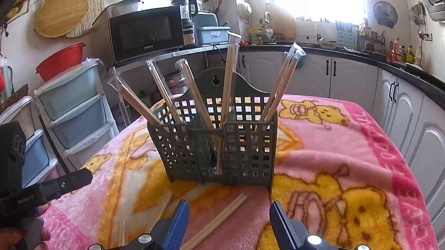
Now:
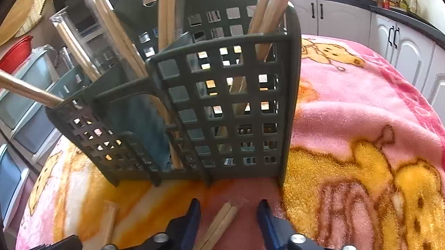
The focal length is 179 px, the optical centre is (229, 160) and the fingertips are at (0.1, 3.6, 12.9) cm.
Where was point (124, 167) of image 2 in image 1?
[184, 169]
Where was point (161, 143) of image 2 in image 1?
[208, 159]
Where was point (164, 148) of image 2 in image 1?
[208, 162]
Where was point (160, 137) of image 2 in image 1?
[208, 155]
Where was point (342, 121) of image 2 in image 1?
[312, 161]
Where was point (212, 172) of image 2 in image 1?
[236, 179]
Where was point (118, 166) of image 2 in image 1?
[181, 168]
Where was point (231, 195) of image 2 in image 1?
[244, 190]
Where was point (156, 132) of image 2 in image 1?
[207, 152]
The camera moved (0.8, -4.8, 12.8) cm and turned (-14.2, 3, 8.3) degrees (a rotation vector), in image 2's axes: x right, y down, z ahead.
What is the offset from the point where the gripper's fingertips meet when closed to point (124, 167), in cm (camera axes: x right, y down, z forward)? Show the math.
Same point in image 1: (184, 169)
Lens distortion: too large to triangulate
Depth ~ 14.1 cm
Right of the camera ~ -9.4 cm
Down from the camera ~ 0.6 cm
Offset = (right, down, depth) - fingertips = (-9.4, 0.6, 14.1) - (0.1, 3.6, 12.9) = (-9.5, -3.0, 1.2) cm
Between the fingers? no
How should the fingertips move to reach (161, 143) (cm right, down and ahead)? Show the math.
Same point in image 1: (208, 159)
Lens distortion: too large to triangulate
Depth ~ 15.4 cm
Right of the camera ~ -6.1 cm
Down from the camera ~ -1.6 cm
Offset = (right, down, depth) - fingertips = (-6.1, -1.6, 15.4) - (0.1, 3.6, 12.9) = (-6.2, -5.2, 2.5) cm
Between the fingers? no
